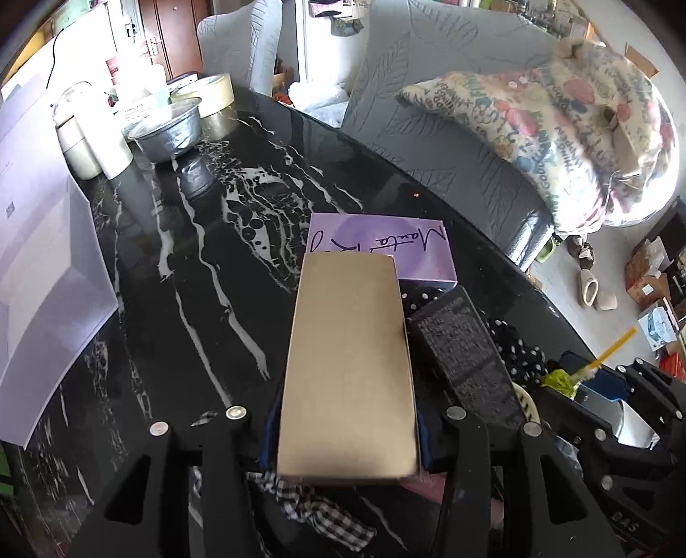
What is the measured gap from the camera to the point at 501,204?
29.1cm

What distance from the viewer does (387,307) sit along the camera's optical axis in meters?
0.110

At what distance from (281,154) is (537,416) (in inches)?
11.36

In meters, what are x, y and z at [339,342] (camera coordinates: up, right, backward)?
(-0.023, -0.001, -0.098)

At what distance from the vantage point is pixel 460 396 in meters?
0.088

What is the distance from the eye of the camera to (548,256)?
42.58 inches

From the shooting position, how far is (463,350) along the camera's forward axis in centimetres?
9.2

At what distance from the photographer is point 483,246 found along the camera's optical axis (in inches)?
7.18

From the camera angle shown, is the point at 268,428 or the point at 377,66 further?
the point at 377,66

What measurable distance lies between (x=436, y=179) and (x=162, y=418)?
0.400m

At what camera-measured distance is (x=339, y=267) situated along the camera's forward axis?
125mm

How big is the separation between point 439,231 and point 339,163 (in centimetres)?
11.9

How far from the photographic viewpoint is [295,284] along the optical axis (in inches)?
6.37

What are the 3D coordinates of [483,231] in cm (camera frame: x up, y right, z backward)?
(6.5, 18.6, -31.6)

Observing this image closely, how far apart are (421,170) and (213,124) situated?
305mm

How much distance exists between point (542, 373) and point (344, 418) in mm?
118

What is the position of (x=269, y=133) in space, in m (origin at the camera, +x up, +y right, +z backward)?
(0.166, -0.083, -0.266)

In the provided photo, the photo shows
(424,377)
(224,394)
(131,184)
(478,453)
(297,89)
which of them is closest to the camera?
(478,453)

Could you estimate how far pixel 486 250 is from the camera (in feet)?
0.592

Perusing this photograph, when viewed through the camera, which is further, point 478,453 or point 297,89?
point 297,89

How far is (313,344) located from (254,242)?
0.109m

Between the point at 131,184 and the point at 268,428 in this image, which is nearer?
the point at 268,428

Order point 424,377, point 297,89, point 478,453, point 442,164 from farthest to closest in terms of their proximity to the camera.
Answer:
1. point 297,89
2. point 442,164
3. point 424,377
4. point 478,453
